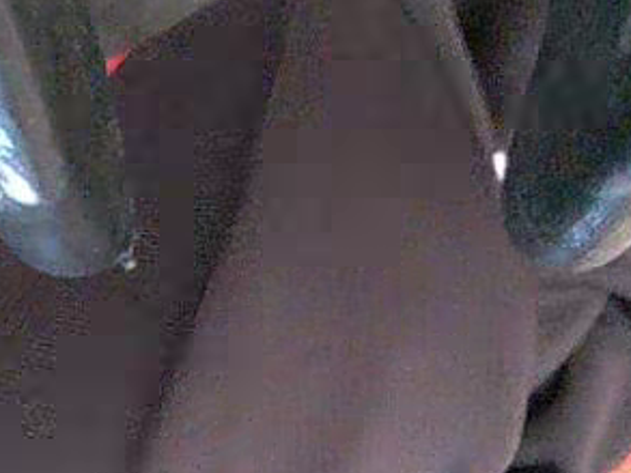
Find the depth of point (582, 330).
=> 159 mm
Find the depth of point (349, 293).
=> 131 mm
Find the depth of point (375, 353).
=> 131 mm
Find the depth of point (591, 241).
=> 91 mm
Find the depth of point (222, 338).
=> 121 mm
Find the depth of point (576, 188).
=> 85 mm
What's the z-distance of point (377, 469) from the camera?
=> 131 mm
